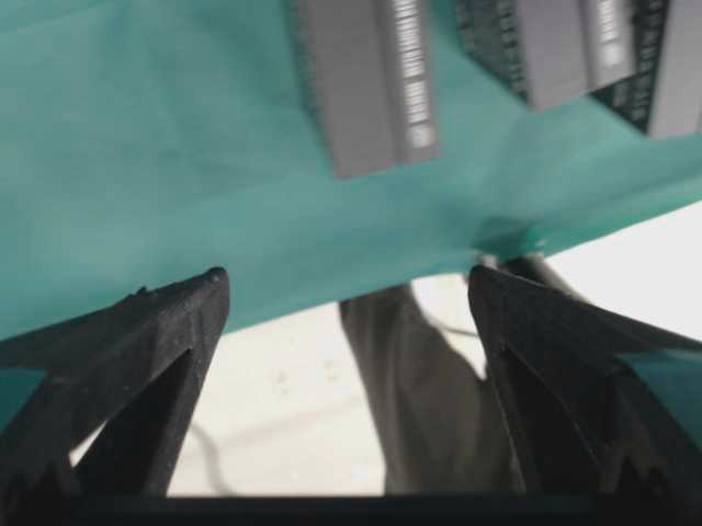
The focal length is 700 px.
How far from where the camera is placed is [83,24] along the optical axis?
0.358m

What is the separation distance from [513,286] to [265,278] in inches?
13.39

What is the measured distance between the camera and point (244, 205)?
0.437m

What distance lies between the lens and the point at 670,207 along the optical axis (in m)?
0.518

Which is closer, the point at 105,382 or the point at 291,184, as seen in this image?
the point at 105,382

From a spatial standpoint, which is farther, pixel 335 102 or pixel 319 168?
pixel 319 168

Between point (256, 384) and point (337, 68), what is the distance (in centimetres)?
121.0

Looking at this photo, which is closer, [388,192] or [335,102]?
[335,102]

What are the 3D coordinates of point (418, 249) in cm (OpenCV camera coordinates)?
(5.4, -0.6, 48.5)

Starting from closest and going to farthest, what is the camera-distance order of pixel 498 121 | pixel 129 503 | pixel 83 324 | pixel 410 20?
1. pixel 129 503
2. pixel 83 324
3. pixel 410 20
4. pixel 498 121

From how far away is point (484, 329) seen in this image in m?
0.153

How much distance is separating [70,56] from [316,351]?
1124 millimetres

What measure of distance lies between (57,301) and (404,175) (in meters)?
0.236

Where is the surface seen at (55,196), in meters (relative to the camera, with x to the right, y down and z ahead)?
(-0.166, -0.036, 0.405)

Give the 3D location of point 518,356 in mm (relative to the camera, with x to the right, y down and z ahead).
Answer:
(34, 19, 133)

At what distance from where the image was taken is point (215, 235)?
44.4 cm

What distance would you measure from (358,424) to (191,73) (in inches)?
51.41

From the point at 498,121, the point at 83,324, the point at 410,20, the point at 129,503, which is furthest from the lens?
the point at 498,121

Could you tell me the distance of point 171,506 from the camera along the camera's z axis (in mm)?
81

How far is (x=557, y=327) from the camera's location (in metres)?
0.114

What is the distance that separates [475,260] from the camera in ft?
1.640

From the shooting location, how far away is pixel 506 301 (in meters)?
0.135

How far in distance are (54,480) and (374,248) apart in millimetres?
392
